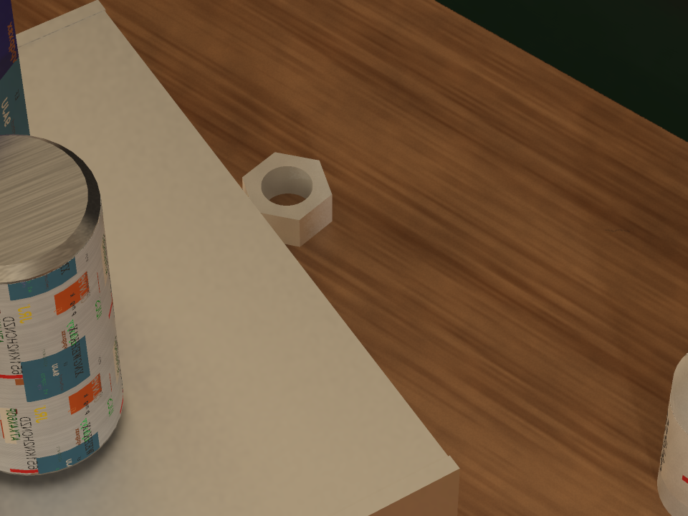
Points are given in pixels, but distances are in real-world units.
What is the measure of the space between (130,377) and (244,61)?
0.377 m

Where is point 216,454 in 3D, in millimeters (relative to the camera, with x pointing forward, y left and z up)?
(995, 47, -73)

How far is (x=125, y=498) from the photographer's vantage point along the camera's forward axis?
38.70 inches

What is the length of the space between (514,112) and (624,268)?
0.364ft

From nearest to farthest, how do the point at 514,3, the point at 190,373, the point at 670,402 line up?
the point at 190,373 < the point at 670,402 < the point at 514,3

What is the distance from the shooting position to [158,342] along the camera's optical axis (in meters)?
1.027

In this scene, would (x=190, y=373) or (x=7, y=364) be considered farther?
(x=190, y=373)

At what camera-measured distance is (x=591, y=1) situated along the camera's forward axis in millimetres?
1395

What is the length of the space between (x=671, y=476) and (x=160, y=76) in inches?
13.92

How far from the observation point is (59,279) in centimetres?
90.5

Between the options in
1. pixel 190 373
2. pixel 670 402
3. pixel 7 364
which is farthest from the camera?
pixel 670 402

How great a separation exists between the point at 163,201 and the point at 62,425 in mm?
138

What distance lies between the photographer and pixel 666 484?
3.877ft

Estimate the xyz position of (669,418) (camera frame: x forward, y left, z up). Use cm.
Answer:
(115.7, -14.0, -6.9)

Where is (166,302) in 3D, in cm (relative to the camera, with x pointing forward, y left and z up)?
(104.0, 6.9, -1.7)

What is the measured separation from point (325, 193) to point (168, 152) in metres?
0.205

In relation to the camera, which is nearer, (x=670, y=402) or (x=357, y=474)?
(x=357, y=474)

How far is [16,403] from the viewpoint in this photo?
0.949 metres

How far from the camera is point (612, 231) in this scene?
1.294 metres

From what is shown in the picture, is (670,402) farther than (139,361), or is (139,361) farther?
(670,402)

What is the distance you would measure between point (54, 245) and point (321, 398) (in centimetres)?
15.2

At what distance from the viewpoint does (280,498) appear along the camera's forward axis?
98.3 cm

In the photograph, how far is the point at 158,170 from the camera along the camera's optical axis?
108.2 cm
